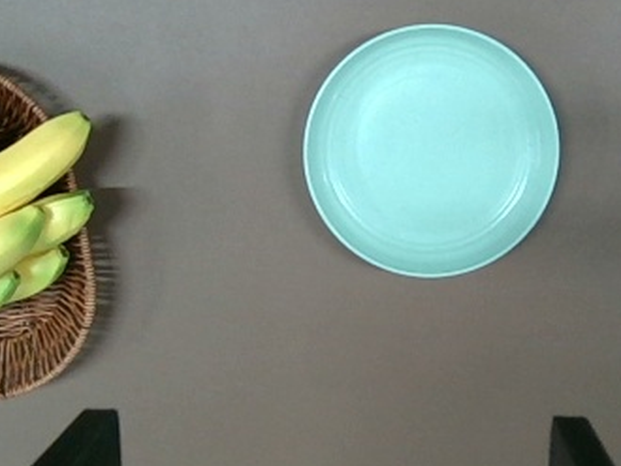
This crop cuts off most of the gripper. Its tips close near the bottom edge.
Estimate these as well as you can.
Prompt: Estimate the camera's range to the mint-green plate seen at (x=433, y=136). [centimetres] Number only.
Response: 58.5

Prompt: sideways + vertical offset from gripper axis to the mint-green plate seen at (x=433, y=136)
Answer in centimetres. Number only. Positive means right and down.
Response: 5.1, -6.2

